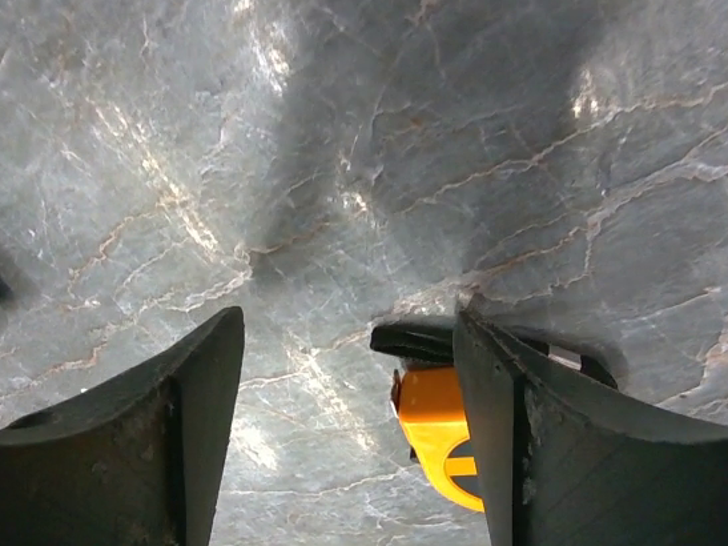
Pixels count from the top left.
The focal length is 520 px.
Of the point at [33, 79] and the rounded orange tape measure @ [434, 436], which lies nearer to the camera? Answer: the point at [33, 79]
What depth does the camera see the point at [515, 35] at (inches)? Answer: 4 in
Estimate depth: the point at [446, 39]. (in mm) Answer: 106 mm
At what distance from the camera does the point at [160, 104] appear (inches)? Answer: 5 in
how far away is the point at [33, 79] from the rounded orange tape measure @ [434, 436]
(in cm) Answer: 14 cm
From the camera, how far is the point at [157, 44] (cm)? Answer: 11 cm
